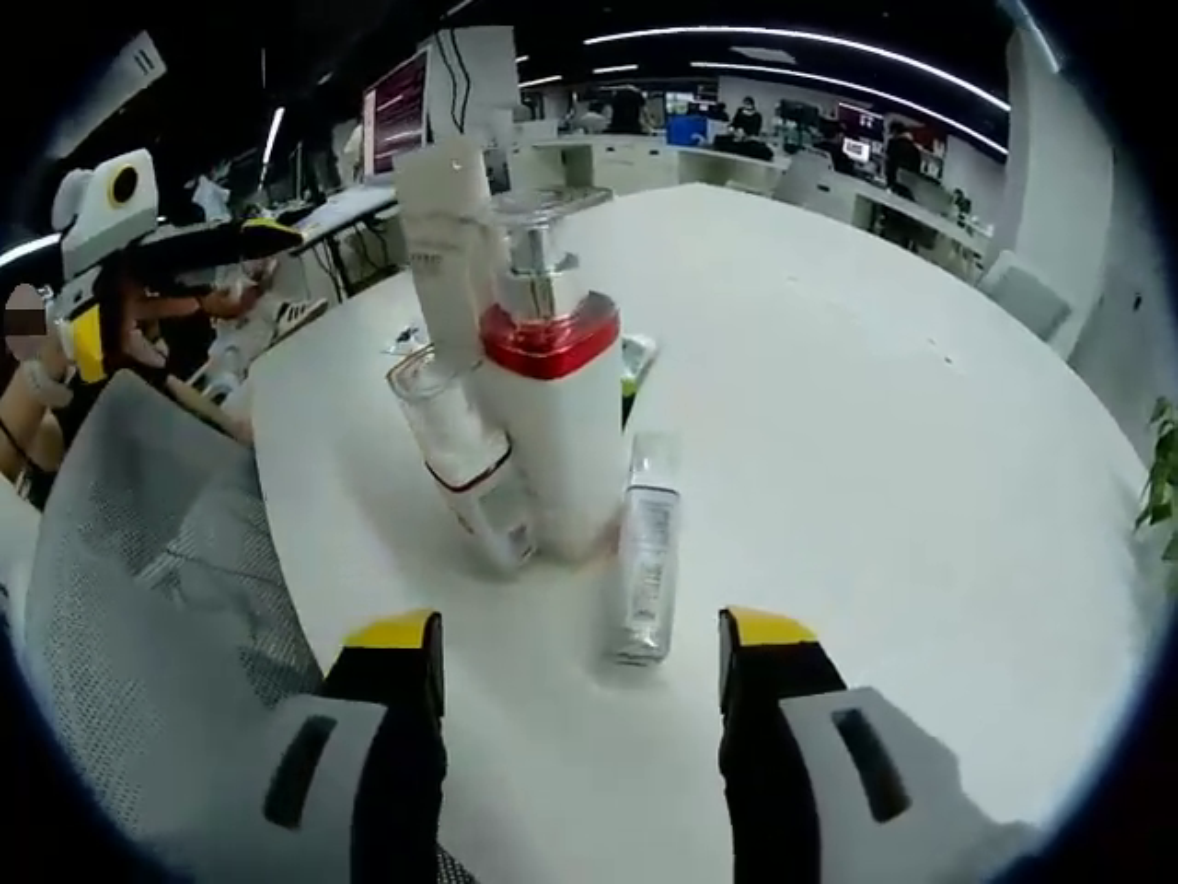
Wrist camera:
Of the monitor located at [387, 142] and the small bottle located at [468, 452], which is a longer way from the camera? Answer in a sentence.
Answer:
Of the monitor located at [387, 142] and the small bottle located at [468, 452], the more distant from the viewpoint is the monitor.
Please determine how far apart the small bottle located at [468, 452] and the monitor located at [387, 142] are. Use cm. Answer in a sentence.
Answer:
The straight-line distance between the small bottle located at [468, 452] and the monitor located at [387, 142] is 74.1 cm.
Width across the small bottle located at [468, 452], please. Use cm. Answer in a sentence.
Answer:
The span of the small bottle located at [468, 452] from edge to edge is 3.0 cm.
